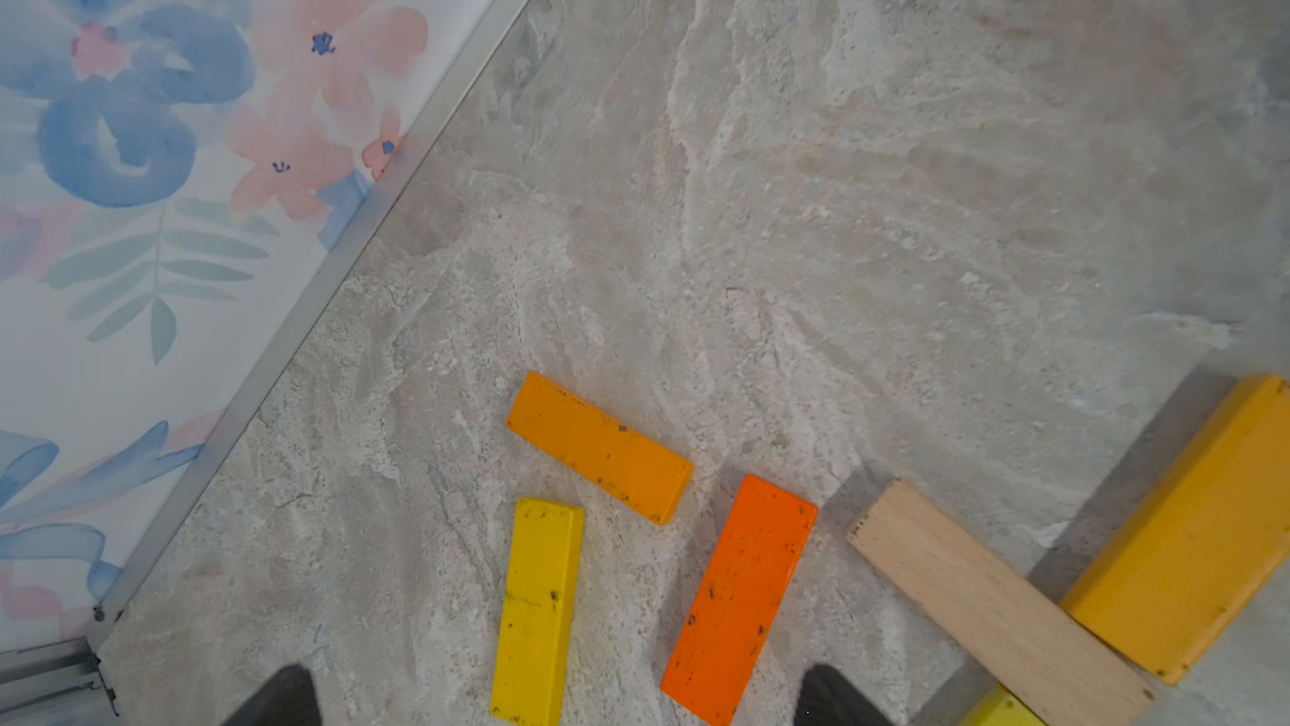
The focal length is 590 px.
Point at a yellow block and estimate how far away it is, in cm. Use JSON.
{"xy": [534, 639], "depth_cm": 25.7}
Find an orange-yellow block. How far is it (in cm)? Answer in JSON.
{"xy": [638, 471], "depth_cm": 25.0}
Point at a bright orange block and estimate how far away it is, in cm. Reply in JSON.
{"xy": [760, 545], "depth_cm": 22.6}
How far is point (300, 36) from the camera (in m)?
0.300
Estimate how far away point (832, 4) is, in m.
0.259
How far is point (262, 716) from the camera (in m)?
0.080
